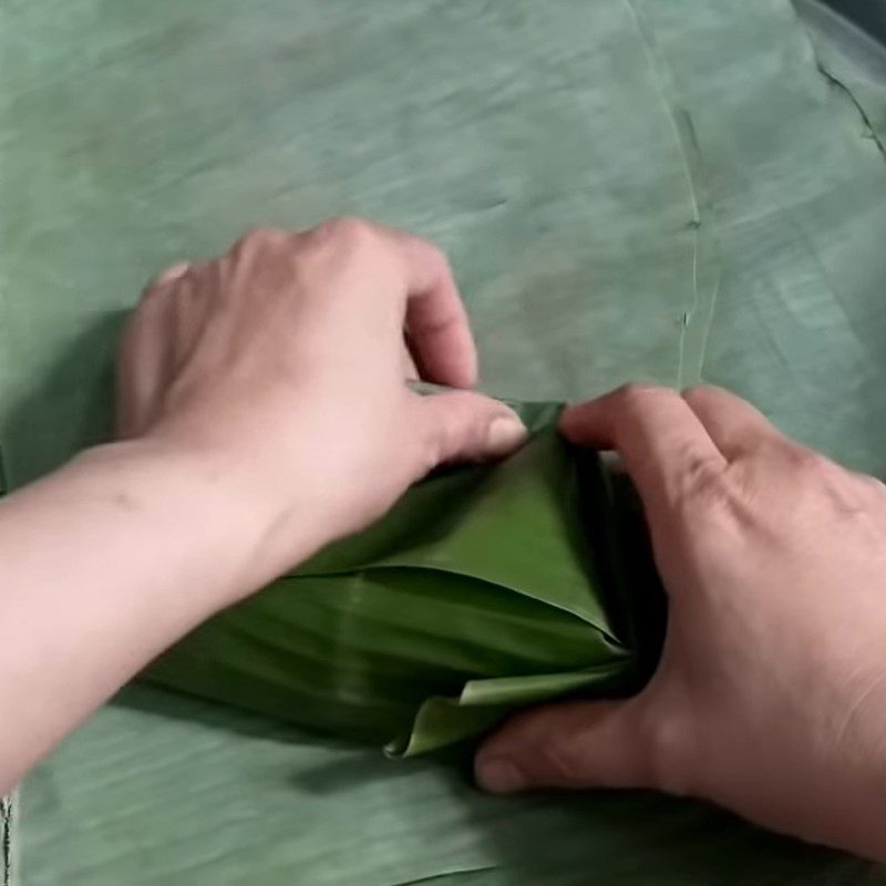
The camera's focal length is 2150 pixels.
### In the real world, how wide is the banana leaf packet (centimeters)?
7.6

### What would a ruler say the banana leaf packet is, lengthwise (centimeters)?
15.5

